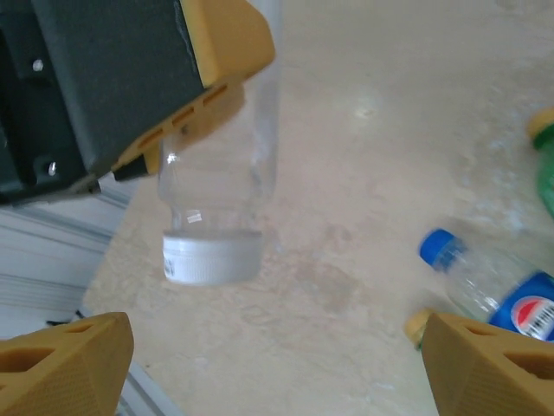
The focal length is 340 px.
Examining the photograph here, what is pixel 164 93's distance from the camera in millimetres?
89

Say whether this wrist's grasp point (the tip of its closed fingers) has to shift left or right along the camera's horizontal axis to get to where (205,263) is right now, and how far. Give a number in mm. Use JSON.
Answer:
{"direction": "left", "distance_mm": 26}

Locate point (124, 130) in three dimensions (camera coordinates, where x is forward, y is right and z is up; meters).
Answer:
(0.088, -0.039, 0.019)

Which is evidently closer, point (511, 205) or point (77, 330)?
point (77, 330)

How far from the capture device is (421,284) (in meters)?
0.29

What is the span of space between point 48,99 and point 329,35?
1.450ft

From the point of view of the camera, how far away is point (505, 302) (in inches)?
8.24

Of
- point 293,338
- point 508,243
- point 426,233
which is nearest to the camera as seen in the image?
point 508,243

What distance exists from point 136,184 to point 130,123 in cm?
62.2

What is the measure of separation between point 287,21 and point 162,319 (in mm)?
470

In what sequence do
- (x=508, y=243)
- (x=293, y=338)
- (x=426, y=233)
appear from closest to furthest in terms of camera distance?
(x=508, y=243), (x=426, y=233), (x=293, y=338)

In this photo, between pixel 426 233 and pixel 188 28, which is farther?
pixel 426 233

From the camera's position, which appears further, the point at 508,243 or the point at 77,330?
the point at 508,243

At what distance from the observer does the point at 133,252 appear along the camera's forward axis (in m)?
0.54

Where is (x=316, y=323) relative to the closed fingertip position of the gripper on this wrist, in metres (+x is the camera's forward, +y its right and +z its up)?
(0.237, 0.040, -0.080)

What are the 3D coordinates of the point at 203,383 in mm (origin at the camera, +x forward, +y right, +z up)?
(379, -80, -198)

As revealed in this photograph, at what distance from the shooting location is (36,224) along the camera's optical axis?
56.0cm

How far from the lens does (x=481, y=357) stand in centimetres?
6.8

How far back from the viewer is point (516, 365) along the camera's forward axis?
0.214ft

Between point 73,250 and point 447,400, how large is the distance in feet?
2.20

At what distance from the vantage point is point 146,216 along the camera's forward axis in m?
0.55

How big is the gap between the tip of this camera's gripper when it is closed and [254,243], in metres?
0.05

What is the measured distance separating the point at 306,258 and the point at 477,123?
0.680 feet

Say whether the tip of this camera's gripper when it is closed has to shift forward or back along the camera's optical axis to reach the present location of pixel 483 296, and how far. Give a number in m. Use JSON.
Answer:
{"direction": "forward", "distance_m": 0.130}

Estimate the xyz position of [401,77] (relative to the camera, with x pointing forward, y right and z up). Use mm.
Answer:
(373, 139, 141)

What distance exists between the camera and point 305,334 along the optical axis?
0.33m
